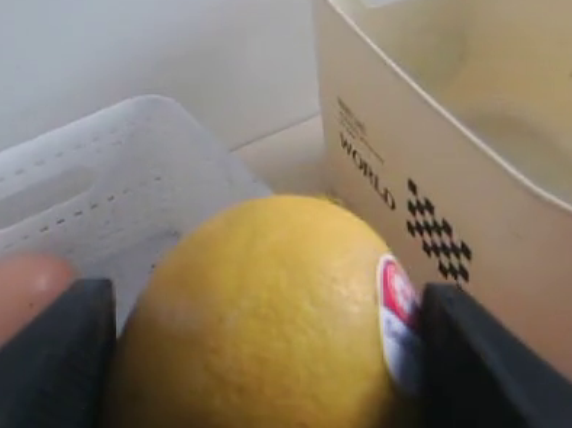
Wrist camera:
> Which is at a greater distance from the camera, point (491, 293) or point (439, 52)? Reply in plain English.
Probably point (439, 52).
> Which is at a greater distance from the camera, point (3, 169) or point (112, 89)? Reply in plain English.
Probably point (112, 89).
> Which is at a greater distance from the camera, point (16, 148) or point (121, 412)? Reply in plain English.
Probably point (16, 148).
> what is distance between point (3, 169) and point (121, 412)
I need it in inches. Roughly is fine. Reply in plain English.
10 inches
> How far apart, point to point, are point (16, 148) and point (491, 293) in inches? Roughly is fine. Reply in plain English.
~8 inches
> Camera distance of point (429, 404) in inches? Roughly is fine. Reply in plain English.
That's 5 inches.
